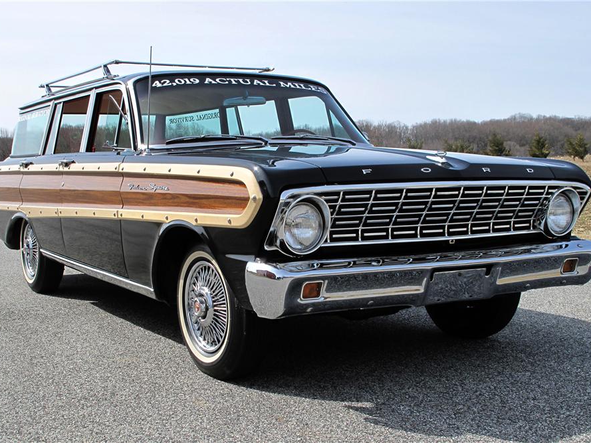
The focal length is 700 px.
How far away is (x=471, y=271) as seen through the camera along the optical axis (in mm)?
3797

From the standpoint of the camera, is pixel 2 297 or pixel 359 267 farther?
pixel 2 297

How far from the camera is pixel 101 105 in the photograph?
5.58 meters

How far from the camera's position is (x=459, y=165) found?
12.9ft

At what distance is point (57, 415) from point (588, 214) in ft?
77.6

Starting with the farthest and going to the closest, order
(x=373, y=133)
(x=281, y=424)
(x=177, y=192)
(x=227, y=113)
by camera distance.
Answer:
(x=373, y=133)
(x=227, y=113)
(x=177, y=192)
(x=281, y=424)

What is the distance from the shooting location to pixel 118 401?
367cm

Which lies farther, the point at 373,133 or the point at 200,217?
the point at 373,133

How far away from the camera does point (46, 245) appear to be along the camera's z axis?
6311 millimetres

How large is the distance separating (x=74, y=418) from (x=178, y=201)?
1.33m

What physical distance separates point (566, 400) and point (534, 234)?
109 centimetres

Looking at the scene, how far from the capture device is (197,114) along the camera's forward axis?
4.90 meters

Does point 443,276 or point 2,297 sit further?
point 2,297

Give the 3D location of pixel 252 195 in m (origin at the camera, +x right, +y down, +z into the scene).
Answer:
(-0.21, -0.13, 3.45)

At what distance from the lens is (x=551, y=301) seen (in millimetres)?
6315

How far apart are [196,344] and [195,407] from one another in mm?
707

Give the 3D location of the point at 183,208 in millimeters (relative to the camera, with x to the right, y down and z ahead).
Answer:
(-642, -77, 4047)

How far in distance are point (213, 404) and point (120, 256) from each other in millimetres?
1657

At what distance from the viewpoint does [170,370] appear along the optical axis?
13.9 feet

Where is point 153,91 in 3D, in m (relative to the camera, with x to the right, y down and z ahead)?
(-1.00, -0.92, 4.97)

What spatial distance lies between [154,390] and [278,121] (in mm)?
2270

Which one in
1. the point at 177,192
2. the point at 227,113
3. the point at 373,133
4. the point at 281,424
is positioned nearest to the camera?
the point at 281,424

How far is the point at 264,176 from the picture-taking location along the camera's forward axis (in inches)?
135
